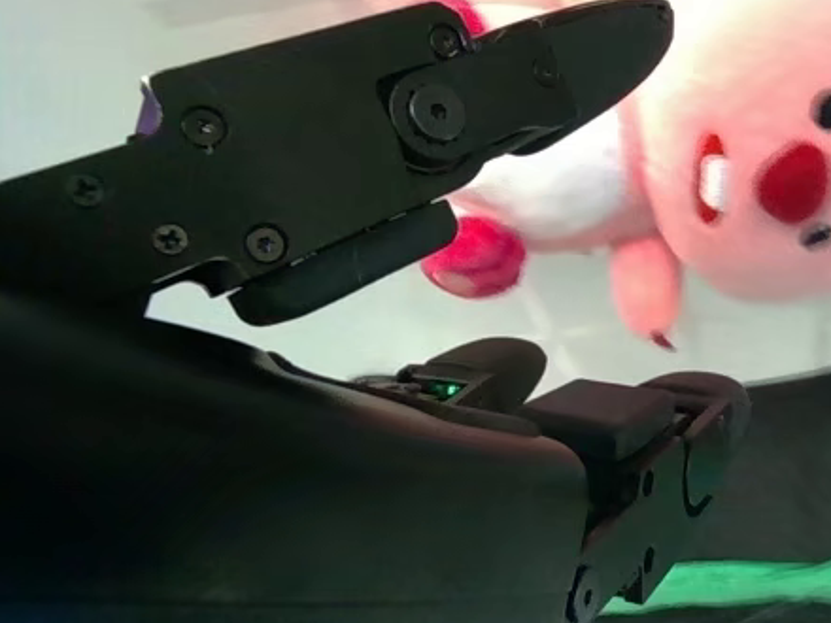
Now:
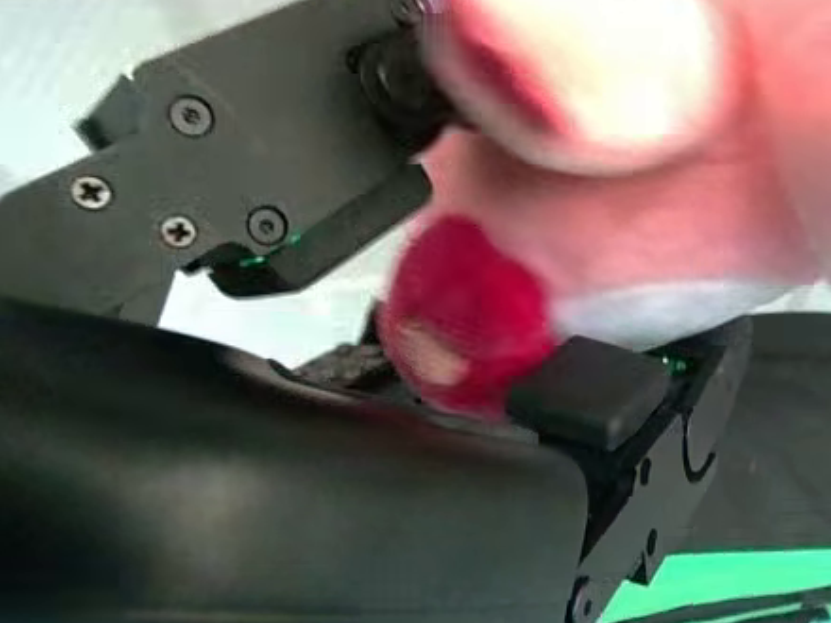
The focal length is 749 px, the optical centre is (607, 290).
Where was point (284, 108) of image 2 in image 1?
moved
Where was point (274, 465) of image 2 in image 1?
on the gripper
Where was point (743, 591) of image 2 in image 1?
out of view
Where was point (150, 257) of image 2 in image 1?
on the gripper
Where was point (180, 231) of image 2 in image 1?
on the gripper
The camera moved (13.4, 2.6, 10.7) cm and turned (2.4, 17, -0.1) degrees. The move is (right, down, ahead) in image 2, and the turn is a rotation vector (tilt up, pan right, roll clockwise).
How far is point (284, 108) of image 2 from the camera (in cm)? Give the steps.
Match in image 1: it moved, so can't triangulate
Depth by eye: about 7.5 cm
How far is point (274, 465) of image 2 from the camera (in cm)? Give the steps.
Match in image 1: it moves with the camera, so can't triangulate
Depth by eye: about 5.8 cm
